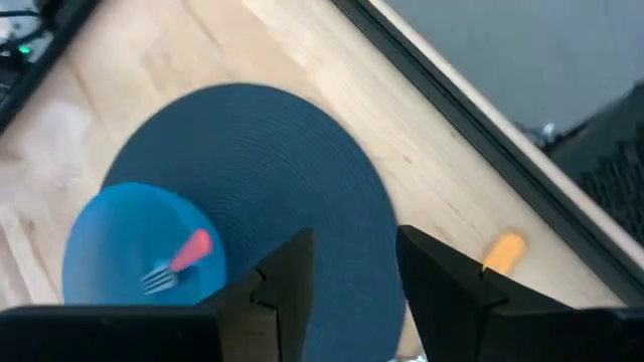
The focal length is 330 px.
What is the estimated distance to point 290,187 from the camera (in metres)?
0.313

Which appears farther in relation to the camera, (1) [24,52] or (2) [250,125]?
(1) [24,52]

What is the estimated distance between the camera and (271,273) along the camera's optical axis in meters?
0.070

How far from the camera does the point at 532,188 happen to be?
0.230 m

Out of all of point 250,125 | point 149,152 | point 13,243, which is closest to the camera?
point 250,125

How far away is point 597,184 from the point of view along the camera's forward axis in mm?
234

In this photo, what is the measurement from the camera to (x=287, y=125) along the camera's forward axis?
0.319m

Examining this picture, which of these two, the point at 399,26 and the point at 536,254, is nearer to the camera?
the point at 536,254

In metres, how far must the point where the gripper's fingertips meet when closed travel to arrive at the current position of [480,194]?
0.185

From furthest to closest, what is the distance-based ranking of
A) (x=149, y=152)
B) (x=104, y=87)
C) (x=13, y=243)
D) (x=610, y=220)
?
(x=13, y=243), (x=104, y=87), (x=149, y=152), (x=610, y=220)

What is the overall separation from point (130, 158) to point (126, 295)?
0.522 ft

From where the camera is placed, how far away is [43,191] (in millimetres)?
445

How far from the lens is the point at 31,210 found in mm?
451

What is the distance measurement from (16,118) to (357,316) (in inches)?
22.42

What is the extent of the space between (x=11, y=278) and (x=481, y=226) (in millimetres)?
607

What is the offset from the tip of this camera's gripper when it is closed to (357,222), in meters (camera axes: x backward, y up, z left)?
(-0.178, -0.017, -0.019)

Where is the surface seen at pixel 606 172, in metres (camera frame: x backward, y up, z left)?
(-0.233, 0.007, -0.204)

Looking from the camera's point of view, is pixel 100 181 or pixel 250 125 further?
pixel 100 181

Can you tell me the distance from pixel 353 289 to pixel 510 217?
13.9 centimetres

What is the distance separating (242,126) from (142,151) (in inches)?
5.56

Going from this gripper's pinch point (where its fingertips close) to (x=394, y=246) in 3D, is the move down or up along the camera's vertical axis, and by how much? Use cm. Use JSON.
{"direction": "down", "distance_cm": 3.6}

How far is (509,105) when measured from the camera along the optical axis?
26.2 cm

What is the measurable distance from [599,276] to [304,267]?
248 millimetres

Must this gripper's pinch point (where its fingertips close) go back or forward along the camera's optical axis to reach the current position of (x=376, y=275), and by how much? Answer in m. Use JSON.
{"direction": "forward", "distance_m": 0.168}

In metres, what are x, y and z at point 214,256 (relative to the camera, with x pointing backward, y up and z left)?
(-0.306, -0.071, 0.104)

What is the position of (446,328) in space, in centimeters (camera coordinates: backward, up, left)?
(-7.2, -3.3, -2.7)

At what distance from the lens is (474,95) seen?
0.254 metres
